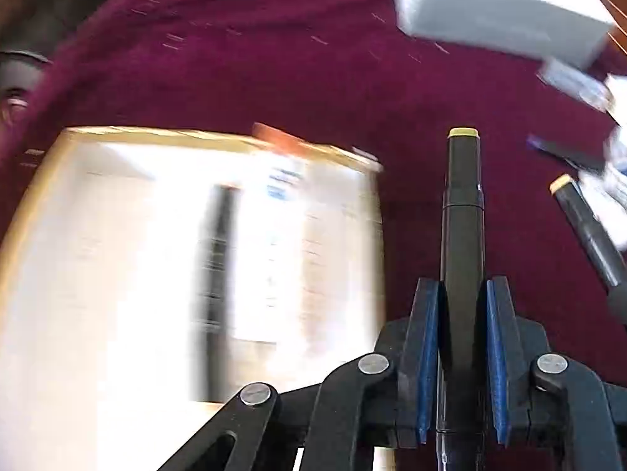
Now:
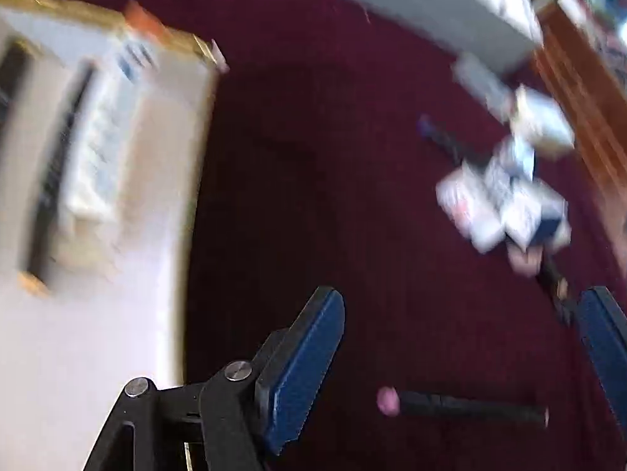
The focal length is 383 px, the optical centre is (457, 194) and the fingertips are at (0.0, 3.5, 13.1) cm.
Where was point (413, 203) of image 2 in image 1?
[544, 222]
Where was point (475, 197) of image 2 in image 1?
[601, 201]
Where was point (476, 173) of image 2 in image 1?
[596, 177]
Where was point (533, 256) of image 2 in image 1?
out of view
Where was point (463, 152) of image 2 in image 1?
[578, 160]
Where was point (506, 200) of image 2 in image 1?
out of view
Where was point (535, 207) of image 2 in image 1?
out of view
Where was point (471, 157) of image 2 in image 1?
[587, 163]
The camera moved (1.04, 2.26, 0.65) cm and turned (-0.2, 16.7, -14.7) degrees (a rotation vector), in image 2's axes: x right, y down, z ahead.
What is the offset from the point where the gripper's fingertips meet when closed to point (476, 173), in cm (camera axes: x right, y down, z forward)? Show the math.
In image 1: (596, 177)
Lens distortion: small
Without the rotation = (596, 177) rotated by (0.2, -16.7, 14.7) degrees = (480, 197)
Disparity in y = 197 - 173 = 24 px
Pixels from centre = 197 - 194 = 3 px
Depth = (focal length × move down - pixels from centre × move ahead) / disparity = (383 × 2.26 - 3 × 0.65) / 24 = (865.58 - 1.95) / 24 = 863.63 / 24 = 36.0 cm
Right of the camera = (x - centre x) × depth / focal length = (476 - 457) × 36.0 / 383 = 1.8 cm
Down from the camera = (y - centre y) × depth / focal length = (173 - 194) × 36.0 / 383 = -2.0 cm
Offset = (right, down, depth) - fingertips = (1.8, -2.0, 36.0) - (0.0, 3.5, 13.1) = (1.8, -5.5, 22.9) cm
Between the fingers? no
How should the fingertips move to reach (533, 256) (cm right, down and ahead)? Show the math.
In image 1: out of view, so can't triangulate
Estimated depth ≈ 35.2 cm
Right of the camera ≈ 7.2 cm
Down from the camera ≈ 5.8 cm
Offset = (right, down, depth) - fingertips = (7.2, 5.8, 35.2) - (0.0, 3.5, 13.1) = (7.2, 2.3, 22.1) cm
Between the fingers? no
